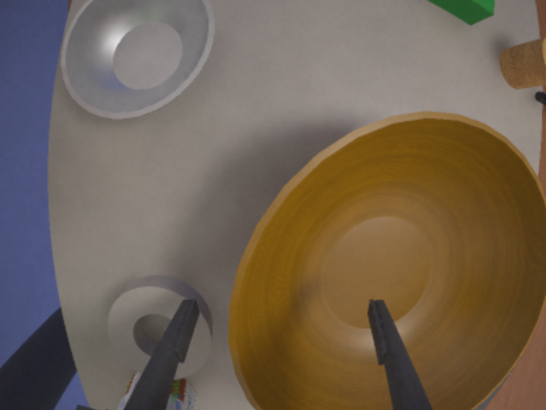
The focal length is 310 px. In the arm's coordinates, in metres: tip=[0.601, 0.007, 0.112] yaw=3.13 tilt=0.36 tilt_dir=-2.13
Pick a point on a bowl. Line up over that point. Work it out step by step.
Bowl: at (404, 245)
Going straight down, the gripper lands at: (276, 291)
Offset right in the image ≈ 0.088 m
Offset up in the image ≈ 0.017 m
Image right, in the arm's axes = (cos(yaw), sin(yaw)) = (cos(3.13), sin(3.13)) = (-1.000, 0.012)
Image up, in the arm's axes = (-sin(yaw), cos(yaw)) = (-0.012, -1.000)
Move = offset right * image right + offset up * image up = 0.088 * (-1.000, 0.012) + 0.017 * (-0.012, -1.000) = (-0.088, -0.016) m
Target = tip + move = (0.601, 0.007) + (-0.088, -0.016) = (0.513, -0.009) m
Length of the move = sqrt((-0.088)^2 + (-0.016)^2) = 0.089 m
Lined up already (within 0.02 m)? 0.089 >= 0.02, so no
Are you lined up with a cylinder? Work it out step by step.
Cylinder: at (534, 63)
Going straight down, the gripper lands at: (276, 291)
Offset right in the image ≈ 0.180 m
Offset up in the image ≈ 0.153 m
Image right, in the arm's axes = (cos(yaw), sin(yaw)) = (cos(3.13), sin(3.13)) = (-1.000, 0.012)
Image up, in the arm's axes = (-sin(yaw), cos(yaw)) = (-0.012, -1.000)
Move = offset right * image right + offset up * image up = 0.180 * (-1.000, 0.012) + 0.153 * (-0.012, -1.000) = (-0.182, -0.151) m
Target = tip + move = (0.601, 0.007) + (-0.182, -0.151) = (0.419, -0.144) m
Length of the move = sqrt((-0.182)^2 + (-0.151)^2) = 0.236 m
Lined up (within 0.02 m)? 0.236 >= 0.02, so no
